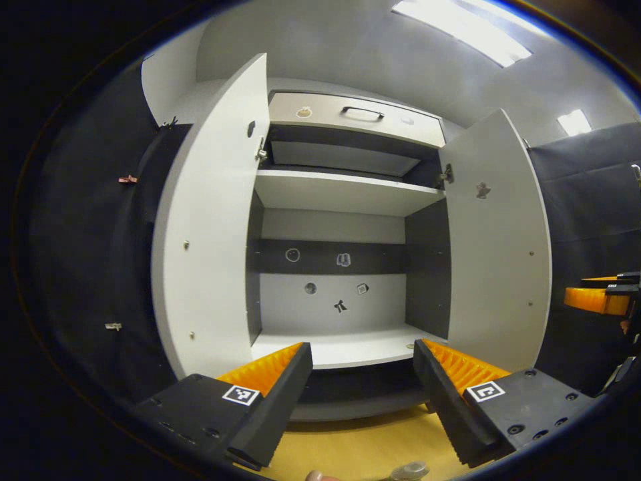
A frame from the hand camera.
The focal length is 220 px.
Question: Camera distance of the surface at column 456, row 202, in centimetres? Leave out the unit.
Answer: 42.7

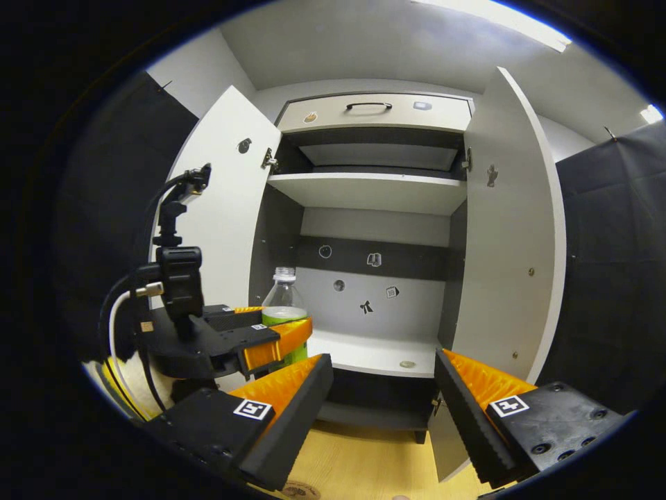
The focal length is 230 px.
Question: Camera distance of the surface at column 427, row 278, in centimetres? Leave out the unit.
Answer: 60.1

